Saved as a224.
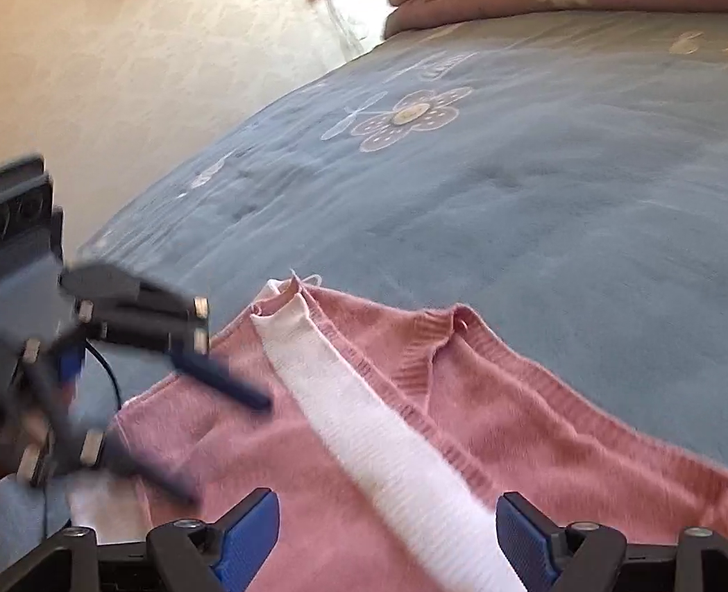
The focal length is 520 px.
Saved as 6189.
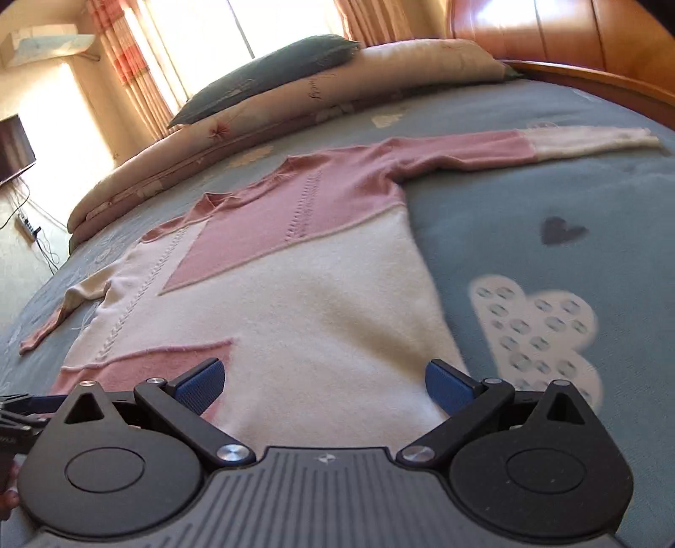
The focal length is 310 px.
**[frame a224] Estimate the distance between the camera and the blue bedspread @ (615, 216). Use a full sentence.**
Seen from the camera, the blue bedspread @ (615, 216) lies at a depth of 298 millimeters.

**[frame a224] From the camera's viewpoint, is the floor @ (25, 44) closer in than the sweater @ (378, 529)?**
No.

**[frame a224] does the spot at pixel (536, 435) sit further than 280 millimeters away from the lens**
No.

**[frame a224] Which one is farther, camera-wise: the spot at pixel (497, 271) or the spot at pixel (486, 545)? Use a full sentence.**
Out of the spot at pixel (497, 271) and the spot at pixel (486, 545), the one further from the camera is the spot at pixel (497, 271).

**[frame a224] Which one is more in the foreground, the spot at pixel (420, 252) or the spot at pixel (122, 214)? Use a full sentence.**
Of the spot at pixel (420, 252) and the spot at pixel (122, 214), nearest the camera position is the spot at pixel (420, 252).

